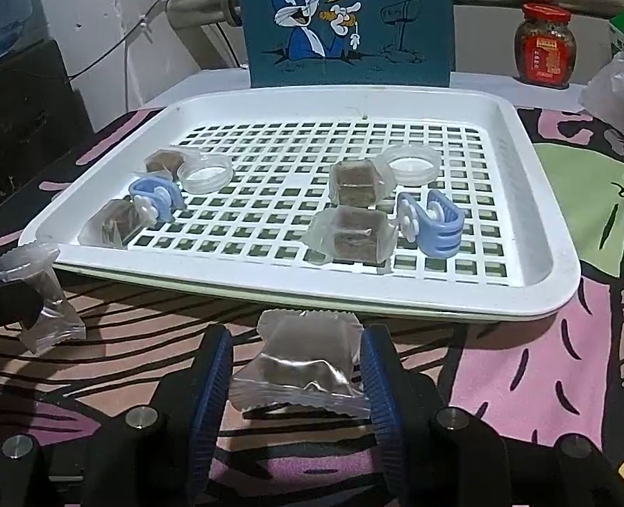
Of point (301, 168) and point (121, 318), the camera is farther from point (301, 168).
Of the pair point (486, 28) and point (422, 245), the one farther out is point (486, 28).
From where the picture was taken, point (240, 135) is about 0.36 m away.
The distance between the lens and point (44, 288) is 0.17 m.
